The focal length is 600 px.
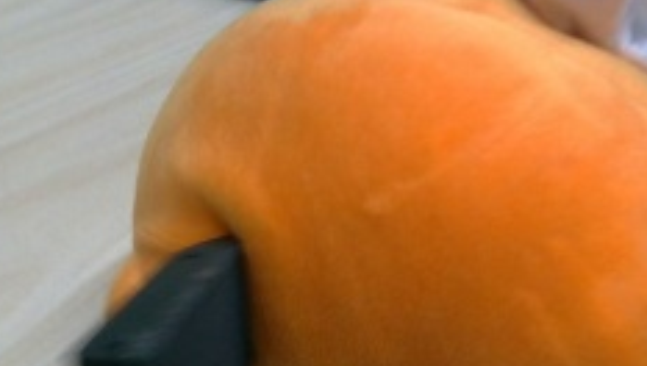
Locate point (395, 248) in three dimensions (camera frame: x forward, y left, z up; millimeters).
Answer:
(79, -10, -9)

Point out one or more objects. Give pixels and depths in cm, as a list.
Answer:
- plush (451, 217): 7.7 cm

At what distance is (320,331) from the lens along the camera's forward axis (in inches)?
3.30

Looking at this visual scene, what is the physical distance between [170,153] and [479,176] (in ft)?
0.158

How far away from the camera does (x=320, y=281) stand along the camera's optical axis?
3.29 inches

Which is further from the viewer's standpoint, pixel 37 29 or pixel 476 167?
pixel 37 29

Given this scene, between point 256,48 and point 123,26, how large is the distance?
0.725 ft

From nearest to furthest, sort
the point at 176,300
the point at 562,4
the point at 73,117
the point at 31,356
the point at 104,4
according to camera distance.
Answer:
the point at 176,300 → the point at 562,4 → the point at 31,356 → the point at 73,117 → the point at 104,4

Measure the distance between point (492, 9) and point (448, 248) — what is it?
4.1 cm

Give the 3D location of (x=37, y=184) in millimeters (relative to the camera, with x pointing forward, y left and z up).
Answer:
(211, 91, -1)

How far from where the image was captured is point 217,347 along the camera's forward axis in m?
0.079

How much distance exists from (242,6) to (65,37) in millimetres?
85

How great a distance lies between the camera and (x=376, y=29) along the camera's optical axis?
86mm

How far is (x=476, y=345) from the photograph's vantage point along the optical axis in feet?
0.249

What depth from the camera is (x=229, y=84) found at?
95mm

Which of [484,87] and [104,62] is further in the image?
[104,62]

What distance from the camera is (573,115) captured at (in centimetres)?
7.8

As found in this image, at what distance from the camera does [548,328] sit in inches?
2.89
